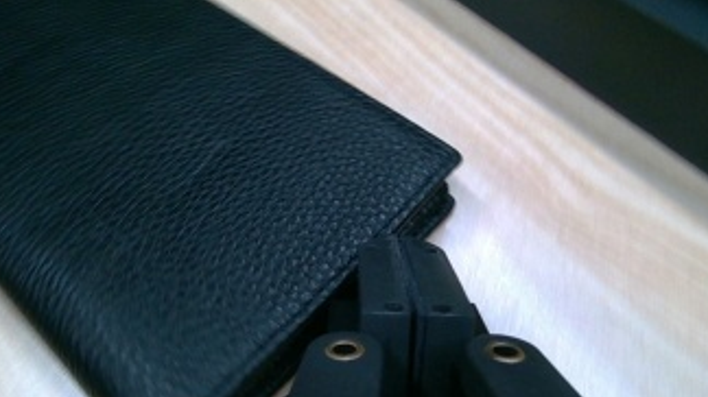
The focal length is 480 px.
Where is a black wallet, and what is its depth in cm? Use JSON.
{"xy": [167, 177], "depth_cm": 10.8}
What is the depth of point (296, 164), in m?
0.108
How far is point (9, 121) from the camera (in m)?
0.121
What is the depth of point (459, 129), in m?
0.139
